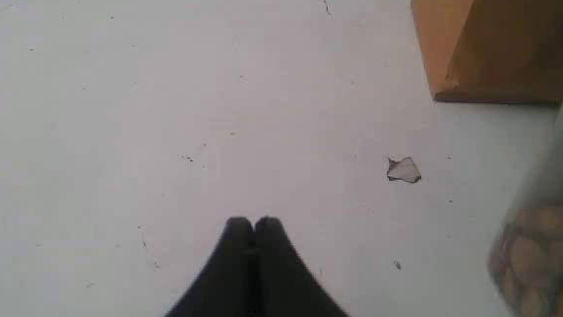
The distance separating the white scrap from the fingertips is 21.1 cm.
